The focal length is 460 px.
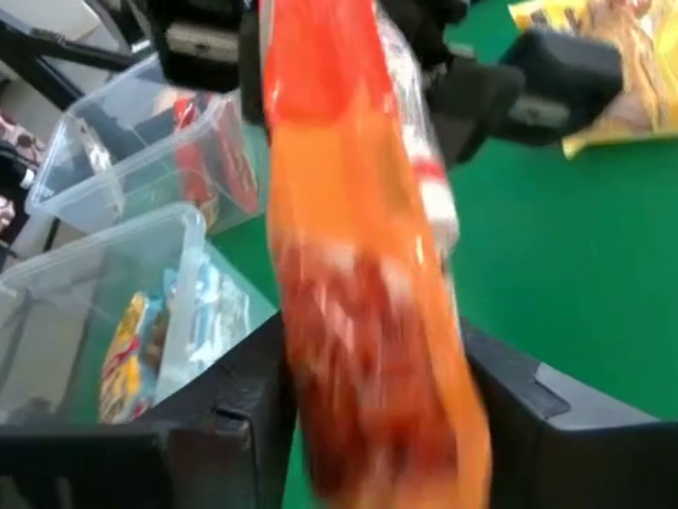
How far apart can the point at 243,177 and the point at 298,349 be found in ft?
1.499

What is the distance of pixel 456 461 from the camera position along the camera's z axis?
0.067m

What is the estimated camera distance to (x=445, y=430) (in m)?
0.067

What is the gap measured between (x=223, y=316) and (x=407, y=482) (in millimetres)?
310

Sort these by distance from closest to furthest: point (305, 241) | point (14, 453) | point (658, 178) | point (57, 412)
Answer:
point (14, 453), point (305, 241), point (658, 178), point (57, 412)

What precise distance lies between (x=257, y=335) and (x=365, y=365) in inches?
1.02

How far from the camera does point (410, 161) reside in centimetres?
7.8

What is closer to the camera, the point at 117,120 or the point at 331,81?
the point at 331,81

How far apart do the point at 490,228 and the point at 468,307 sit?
0.075m

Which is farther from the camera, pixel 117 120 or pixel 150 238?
pixel 117 120

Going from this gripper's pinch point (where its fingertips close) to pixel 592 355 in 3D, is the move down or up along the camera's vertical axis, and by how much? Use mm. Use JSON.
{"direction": "down", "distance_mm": 50}

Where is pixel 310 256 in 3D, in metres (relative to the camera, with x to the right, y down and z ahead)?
(-0.005, 0.000, 0.074)

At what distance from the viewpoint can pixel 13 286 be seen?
43.0cm

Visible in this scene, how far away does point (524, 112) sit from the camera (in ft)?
0.651

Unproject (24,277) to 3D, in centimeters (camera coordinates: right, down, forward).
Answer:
(-29.7, 2.2, 42.4)

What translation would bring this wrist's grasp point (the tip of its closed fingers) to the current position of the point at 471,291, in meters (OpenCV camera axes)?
(0.098, 0.012, 0.264)

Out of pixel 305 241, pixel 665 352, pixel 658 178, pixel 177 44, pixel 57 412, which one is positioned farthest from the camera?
pixel 57 412

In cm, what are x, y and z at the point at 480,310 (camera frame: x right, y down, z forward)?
(11.1, 4.4, 36.2)

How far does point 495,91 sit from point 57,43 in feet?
2.017

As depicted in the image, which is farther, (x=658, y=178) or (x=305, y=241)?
(x=658, y=178)

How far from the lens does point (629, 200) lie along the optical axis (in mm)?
354

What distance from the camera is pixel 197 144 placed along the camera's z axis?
45.5 cm

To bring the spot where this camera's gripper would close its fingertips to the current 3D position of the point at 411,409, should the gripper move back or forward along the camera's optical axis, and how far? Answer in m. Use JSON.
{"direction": "back", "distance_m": 0.042}

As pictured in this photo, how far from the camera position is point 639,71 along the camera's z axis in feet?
1.125

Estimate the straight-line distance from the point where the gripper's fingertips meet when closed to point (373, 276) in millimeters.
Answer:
41

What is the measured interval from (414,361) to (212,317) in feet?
0.978

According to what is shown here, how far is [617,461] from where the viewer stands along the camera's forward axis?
0.048 m
